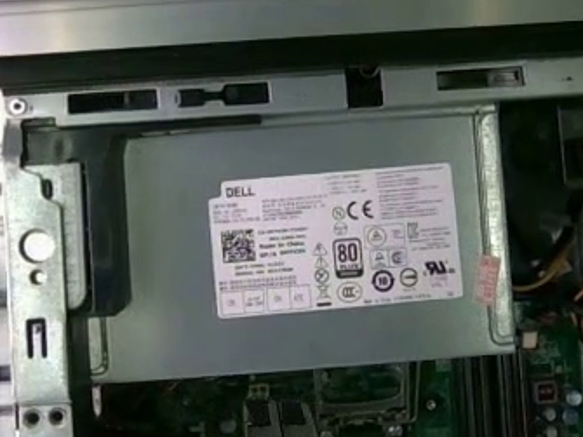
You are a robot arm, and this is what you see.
**Question:** Any idea how far point (486, 319) is from point (542, 87)? I need it in inches.
**Answer:** 2.9 in

**Question:** Check if point (227, 11) is closer to camera than point (486, 319).
**Answer:** no

**Question:** Can you tell how far point (216, 82) is from the camera? I need it in inches.
**Answer:** 8.0 in

**Question:** I'm wondering how far point (227, 11) is from point (216, 82). I need it in inches.
**Answer:** 7.2 in

**Question:** Distance of point (79, 183) from the lens? I need it in inches.
**Answer:** 7.8 in

